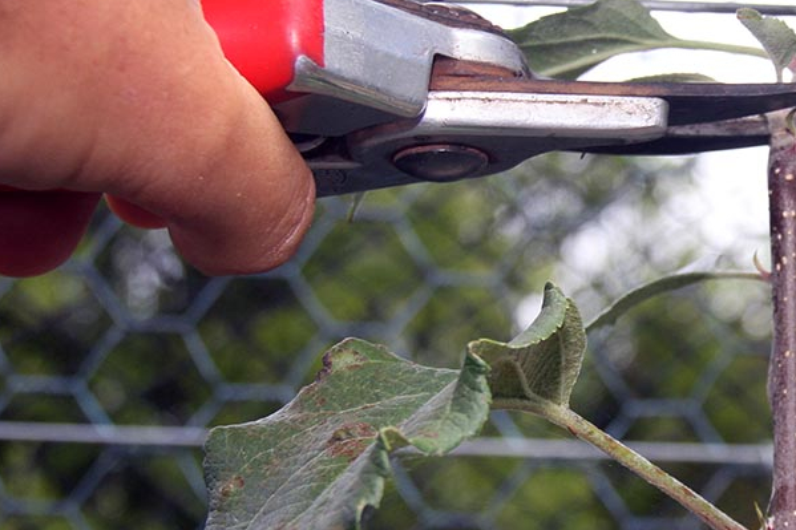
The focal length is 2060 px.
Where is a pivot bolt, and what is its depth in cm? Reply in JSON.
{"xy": [441, 162], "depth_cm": 34.1}
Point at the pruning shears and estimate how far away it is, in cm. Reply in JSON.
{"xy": [452, 87], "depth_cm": 32.8}
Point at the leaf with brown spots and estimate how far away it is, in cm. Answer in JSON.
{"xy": [330, 498], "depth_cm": 26.1}
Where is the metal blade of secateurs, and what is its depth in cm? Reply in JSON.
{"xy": [669, 90], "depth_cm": 33.0}
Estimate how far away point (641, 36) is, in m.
0.360
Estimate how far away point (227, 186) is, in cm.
30.7
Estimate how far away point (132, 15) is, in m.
0.285
